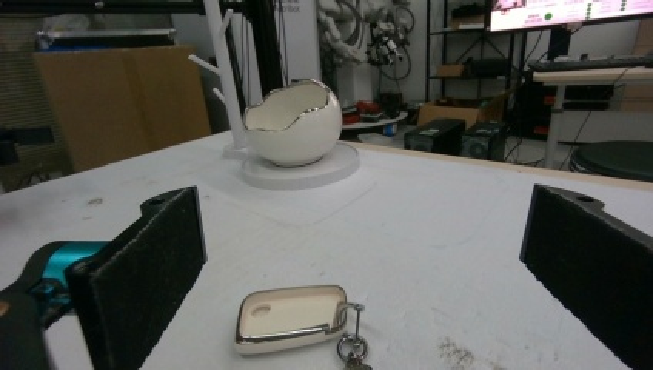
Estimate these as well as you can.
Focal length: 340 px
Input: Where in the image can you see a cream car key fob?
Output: column 290, row 318
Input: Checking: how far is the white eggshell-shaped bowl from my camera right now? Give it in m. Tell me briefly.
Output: The white eggshell-shaped bowl appears at a camera distance of 0.400 metres.
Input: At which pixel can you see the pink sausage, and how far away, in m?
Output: I don't see a pink sausage.
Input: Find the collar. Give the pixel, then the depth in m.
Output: This photo doesn't show any collar.
